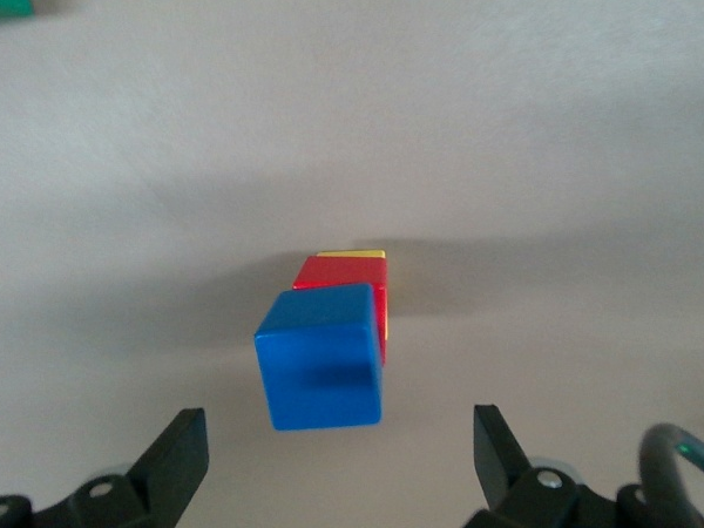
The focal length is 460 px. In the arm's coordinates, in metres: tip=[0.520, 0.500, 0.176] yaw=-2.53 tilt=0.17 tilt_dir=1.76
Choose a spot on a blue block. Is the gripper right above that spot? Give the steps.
Blue block: pixel (316, 339)
Going straight down, the gripper lands at: (348, 374)
Gap right in the picture ≈ -0.013 m
Gap up in the picture ≈ 0.015 m
Picture right, in the arm's axes = (cos(yaw), sin(yaw)) = (cos(-2.53), sin(-2.53)) = (-0.819, -0.574)
Picture up, in the arm's axes = (-sin(yaw), cos(yaw)) = (0.574, -0.819)
Move = gap right × picture right + gap up × picture up = -0.013 × (-0.819, -0.574) + 0.015 × (0.574, -0.819) = (0.019, -0.005) m
Target = tip + move = (0.520, 0.500) + (0.019, -0.005) = (0.539, 0.495) m
Distance to move = √(0.019² + (-0.005)²) = 0.01965 m
Lined up (within 0.02 m)? 0.01965 < 0.02, so yes
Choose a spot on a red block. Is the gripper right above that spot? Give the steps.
Red block: pixel (322, 270)
Going straight down, the gripper lands at: (348, 374)
Gap right in the picture ≈ -0.022 m
Gap up in the picture ≈ 0.021 m
Picture right, in the arm's axes = (cos(yaw), sin(yaw)) = (cos(-2.53), sin(-2.53)) = (-0.819, -0.574)
Picture up, in the arm's axes = (-sin(yaw), cos(yaw)) = (0.574, -0.819)
Move = gap right × picture right + gap up × picture up = -0.022 × (-0.819, -0.574) + 0.021 × (0.574, -0.819) = (0.030, -0.005) m
Target = tip + move = (0.520, 0.500) + (0.030, -0.005) = (0.550, 0.495) m
Distance to move = √(0.030² + (-0.005)²) = 0.030 m
Lined up (within 0.02 m)? 0.030 ≥ 0.02, so no
